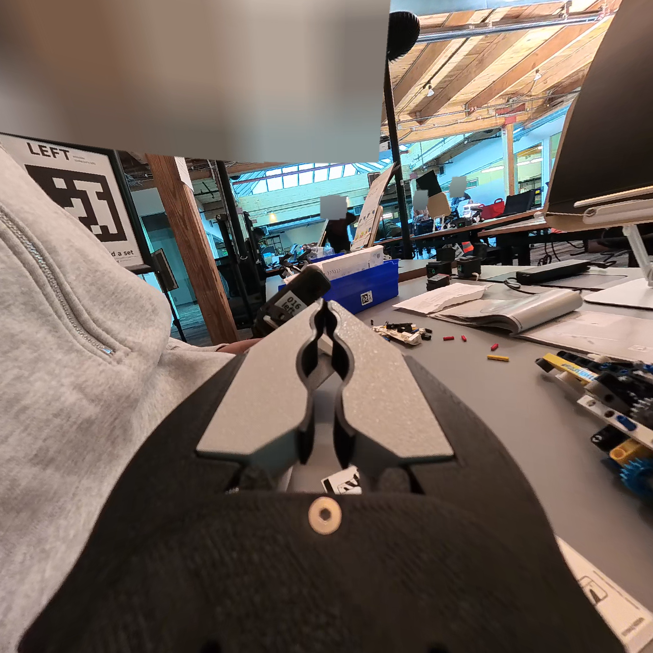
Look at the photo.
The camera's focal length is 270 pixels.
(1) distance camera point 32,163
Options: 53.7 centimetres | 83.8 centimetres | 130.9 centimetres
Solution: 53.7 centimetres
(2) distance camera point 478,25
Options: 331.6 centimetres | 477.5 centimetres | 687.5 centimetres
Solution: 331.6 centimetres
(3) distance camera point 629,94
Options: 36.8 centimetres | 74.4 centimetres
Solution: 36.8 centimetres
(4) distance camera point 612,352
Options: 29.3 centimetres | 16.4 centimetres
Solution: 29.3 centimetres
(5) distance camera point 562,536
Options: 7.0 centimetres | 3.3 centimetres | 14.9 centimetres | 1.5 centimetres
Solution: 14.9 centimetres
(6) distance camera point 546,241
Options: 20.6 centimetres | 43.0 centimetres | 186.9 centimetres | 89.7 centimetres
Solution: 186.9 centimetres
